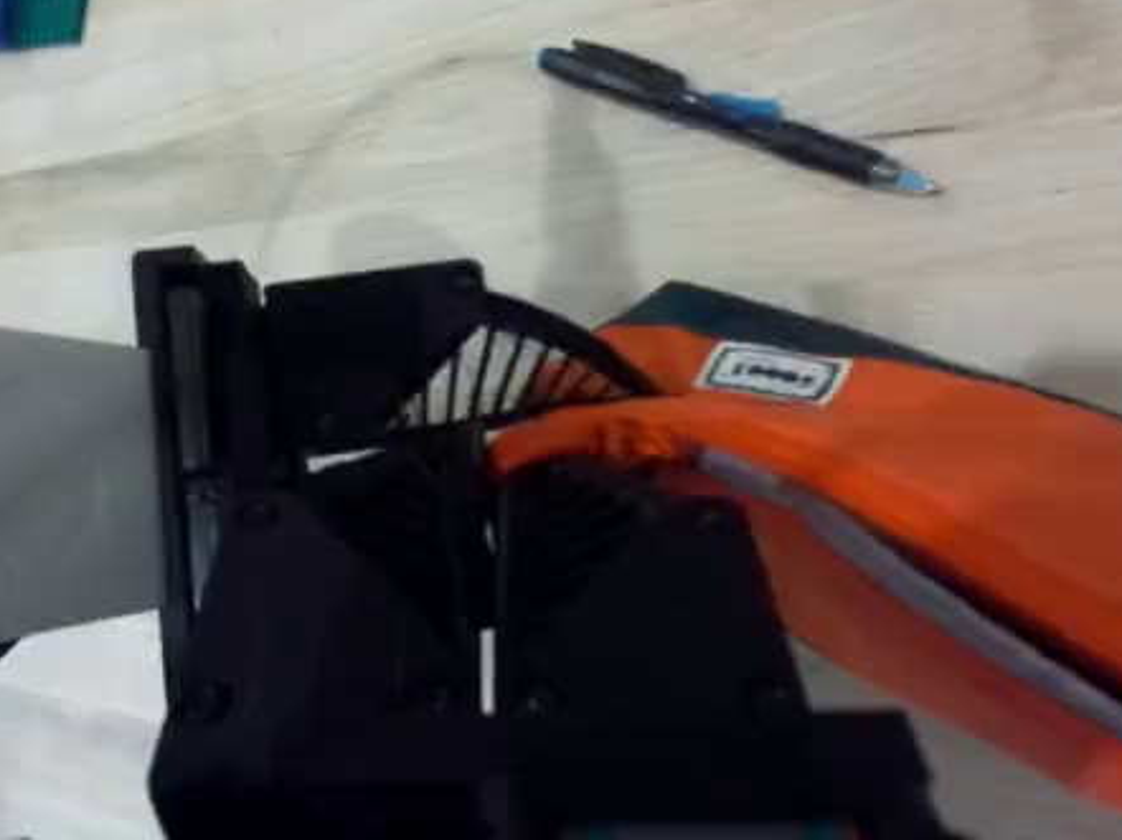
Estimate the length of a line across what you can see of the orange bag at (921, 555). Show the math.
Real size ≈ 7.7 cm
Edge pixels: (871, 678), (995, 378)
Size in the image = √((995 - 871)² + (678 - 378)²) = 325 px
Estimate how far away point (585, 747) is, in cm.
10.2
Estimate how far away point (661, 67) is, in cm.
31.9
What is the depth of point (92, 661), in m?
0.443
